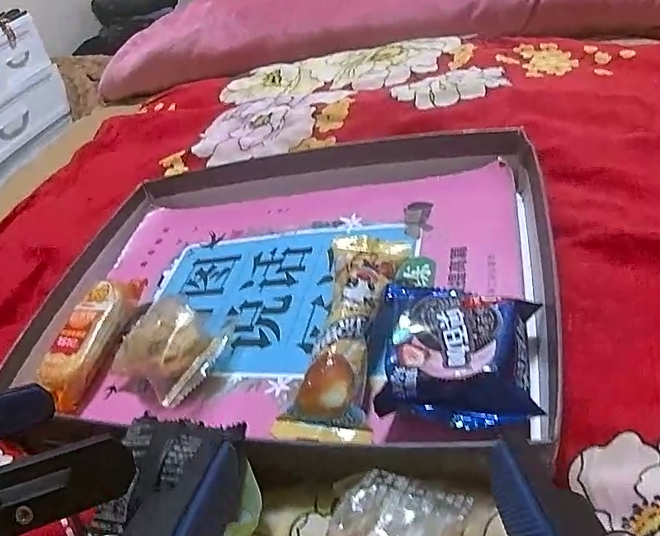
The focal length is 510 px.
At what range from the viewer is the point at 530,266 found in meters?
0.24

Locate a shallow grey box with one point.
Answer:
(544, 232)

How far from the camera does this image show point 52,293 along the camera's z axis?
12.27 inches

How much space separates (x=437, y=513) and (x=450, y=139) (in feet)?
0.82

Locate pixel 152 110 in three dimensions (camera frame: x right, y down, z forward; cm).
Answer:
(-26.4, -23.6, 69.5)

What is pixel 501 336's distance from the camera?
184 mm

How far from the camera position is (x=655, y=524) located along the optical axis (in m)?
0.12

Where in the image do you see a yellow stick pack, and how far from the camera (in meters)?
(350, 331), 0.209 meters

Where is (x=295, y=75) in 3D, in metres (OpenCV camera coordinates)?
(-0.045, -0.239, 0.596)

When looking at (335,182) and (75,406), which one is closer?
(75,406)

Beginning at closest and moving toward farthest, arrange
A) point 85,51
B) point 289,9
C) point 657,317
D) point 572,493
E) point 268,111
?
point 572,493 < point 657,317 < point 268,111 < point 289,9 < point 85,51

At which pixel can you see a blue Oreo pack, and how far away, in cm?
[461,356], 18.4 cm

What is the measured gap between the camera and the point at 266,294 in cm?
28.8

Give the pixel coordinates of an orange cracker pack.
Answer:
(86, 344)

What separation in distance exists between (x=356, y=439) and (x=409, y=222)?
0.15 m

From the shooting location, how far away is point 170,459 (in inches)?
6.32

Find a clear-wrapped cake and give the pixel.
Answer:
[168,348]

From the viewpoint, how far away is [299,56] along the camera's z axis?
2.172ft

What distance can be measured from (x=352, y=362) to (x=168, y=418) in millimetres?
104

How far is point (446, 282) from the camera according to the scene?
0.25 m

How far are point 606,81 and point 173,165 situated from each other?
416mm
